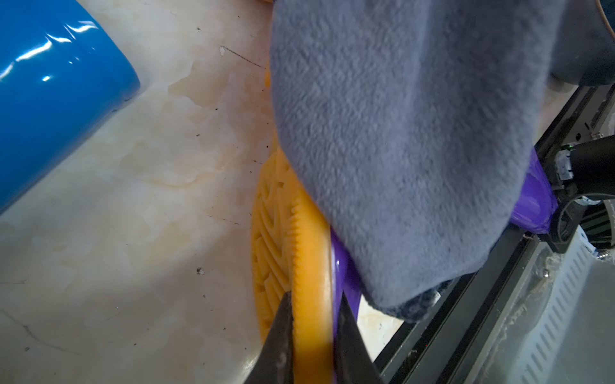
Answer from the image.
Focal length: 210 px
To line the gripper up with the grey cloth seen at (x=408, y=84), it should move 28 mm right and 84 mm up.
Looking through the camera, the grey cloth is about 60 mm away.
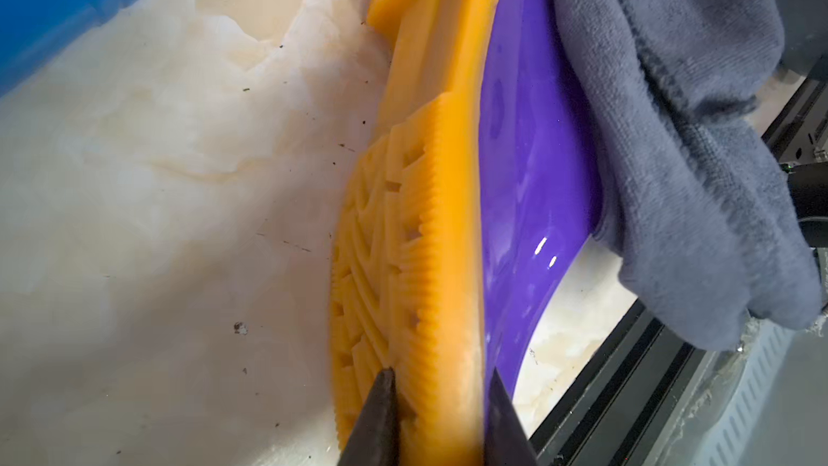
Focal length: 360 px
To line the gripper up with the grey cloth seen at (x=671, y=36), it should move 112 mm right and 72 mm up.
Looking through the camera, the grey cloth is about 166 mm away.
